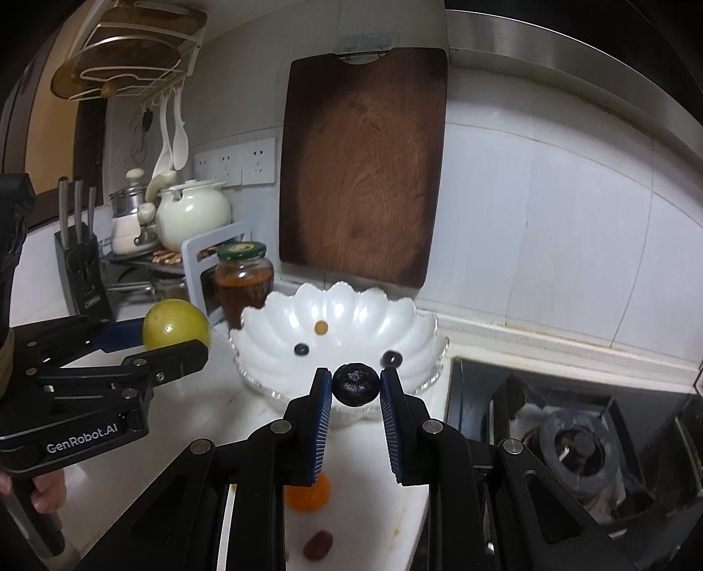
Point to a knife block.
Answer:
(83, 272)

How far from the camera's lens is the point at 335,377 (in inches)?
4.83

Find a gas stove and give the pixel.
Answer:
(571,439)

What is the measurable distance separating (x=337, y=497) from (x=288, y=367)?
0.20 meters

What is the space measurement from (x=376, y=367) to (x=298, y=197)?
0.31 m

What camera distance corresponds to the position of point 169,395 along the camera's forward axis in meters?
0.29

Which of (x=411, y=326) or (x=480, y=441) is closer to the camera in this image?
(x=480, y=441)

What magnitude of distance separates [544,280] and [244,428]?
0.49 meters

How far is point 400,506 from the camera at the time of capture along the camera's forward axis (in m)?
0.20

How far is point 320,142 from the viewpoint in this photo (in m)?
0.38

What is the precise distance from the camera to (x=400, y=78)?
29.7 cm

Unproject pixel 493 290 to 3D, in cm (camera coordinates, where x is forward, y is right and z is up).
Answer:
(41.1, 22.9, 1.8)

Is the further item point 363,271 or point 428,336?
point 363,271

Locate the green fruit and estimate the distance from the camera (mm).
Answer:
(175, 324), 132 mm

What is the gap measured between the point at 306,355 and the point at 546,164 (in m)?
0.47

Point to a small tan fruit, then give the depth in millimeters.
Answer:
(321,327), 444 millimeters

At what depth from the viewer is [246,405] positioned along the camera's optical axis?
30.4 cm

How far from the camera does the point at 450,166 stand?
0.36 m

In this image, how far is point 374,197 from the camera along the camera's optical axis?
0.39 metres

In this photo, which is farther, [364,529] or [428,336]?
[428,336]

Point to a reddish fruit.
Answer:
(317, 544)

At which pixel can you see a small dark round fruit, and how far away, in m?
(354, 384), 0.118 m

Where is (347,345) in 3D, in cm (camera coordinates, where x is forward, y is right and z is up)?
(42.6, -1.3, -7.0)
